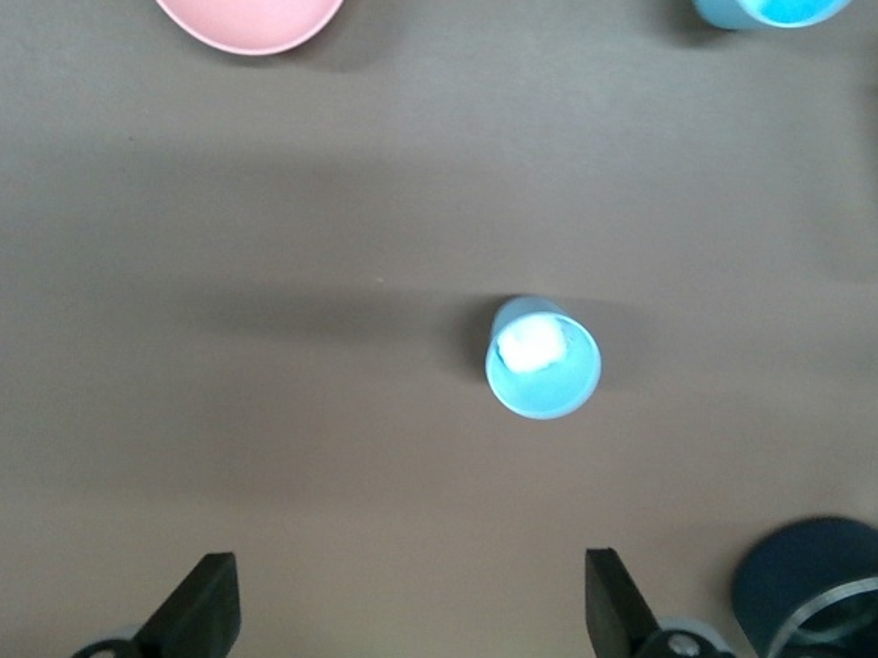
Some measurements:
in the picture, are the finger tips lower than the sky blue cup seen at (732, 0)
yes
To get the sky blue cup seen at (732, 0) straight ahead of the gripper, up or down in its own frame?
up
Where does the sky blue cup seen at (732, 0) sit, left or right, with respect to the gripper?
right
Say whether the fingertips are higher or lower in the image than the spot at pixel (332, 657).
higher
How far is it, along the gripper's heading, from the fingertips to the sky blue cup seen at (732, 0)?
8.3 inches
